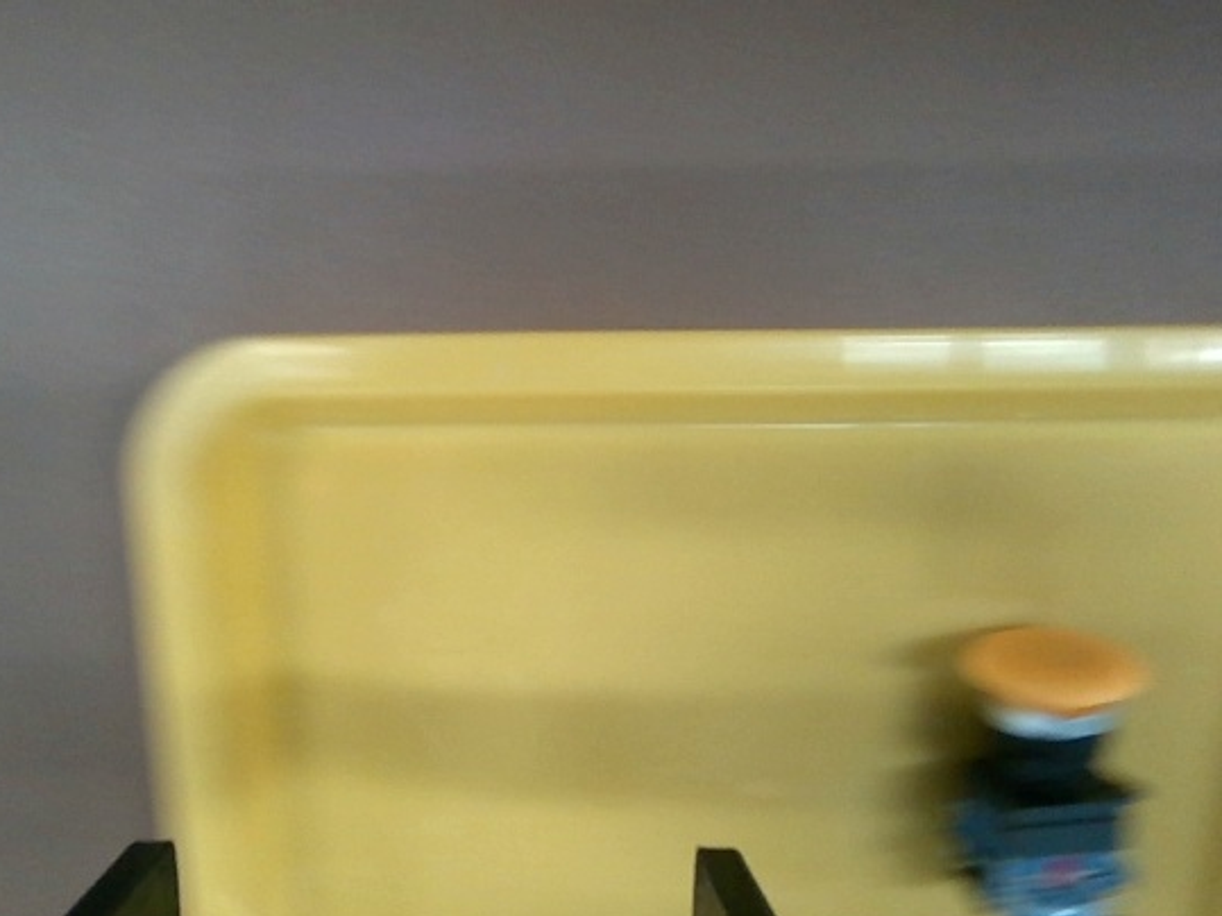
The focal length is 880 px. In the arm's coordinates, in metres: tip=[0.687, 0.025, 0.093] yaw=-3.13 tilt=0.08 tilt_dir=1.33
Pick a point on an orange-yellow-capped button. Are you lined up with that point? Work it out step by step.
Orange-yellow-capped button: pixel (1057, 669)
Spot straight below the gripper: (468, 690)
Error right in the picture ~ 0.158 m
Error up in the picture ~ 0.012 m
Picture right, in the arm's axes = (cos(yaw), sin(yaw)) = (cos(-3.13), sin(-3.13)) = (-1.000, -0.012)
Picture up, in the arm's axes = (-sin(yaw), cos(yaw)) = (0.012, -1.000)
Move = error right * picture right + error up * picture up = 0.158 * (-1.000, -0.012) + 0.012 * (0.012, -1.000) = (-0.158, -0.014) m
New position = tip + move = (0.687, 0.025) + (-0.158, -0.014) = (0.529, 0.011) m
Length of the move = sqrt((-0.158)**2 + (-0.014)**2) = 0.159 m
Lined up (within 0.02 m)? 0.159 >= 0.02, so no
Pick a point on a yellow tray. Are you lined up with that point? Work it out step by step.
Yellow tray: pixel (520, 617)
Spot straight below the gripper: (468, 690)
Error right in the picture ~ 0.014 m
Error up in the picture ~ 0.022 m
Picture right, in the arm's axes = (cos(yaw), sin(yaw)) = (cos(-3.13), sin(-3.13)) = (-1.000, -0.012)
Picture up, in the arm's axes = (-sin(yaw), cos(yaw)) = (0.012, -1.000)
Move = error right * picture right + error up * picture up = 0.014 * (-1.000, -0.012) + 0.022 * (0.012, -1.000) = (-0.014, -0.022) m
New position = tip + move = (0.687, 0.025) + (-0.014, -0.022) = (0.673, 0.003) m
Length of the move = sqrt((-0.014)**2 + (-0.022)**2) = 0.026 m
Lined up (within 0.02 m)? 0.026 >= 0.02, so no
